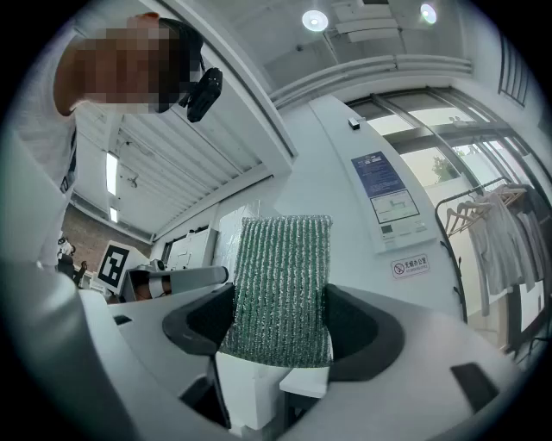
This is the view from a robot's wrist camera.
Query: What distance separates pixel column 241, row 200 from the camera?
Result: About 162.2 centimeters.
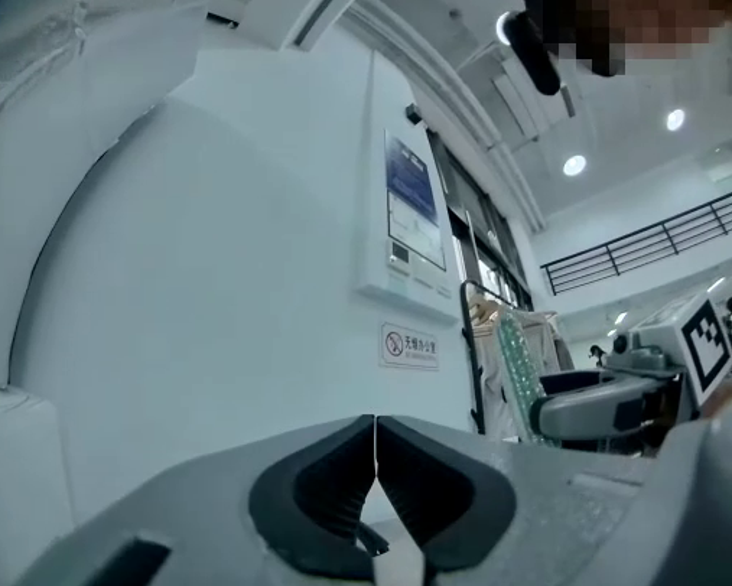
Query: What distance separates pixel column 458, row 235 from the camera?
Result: About 195.7 centimeters.
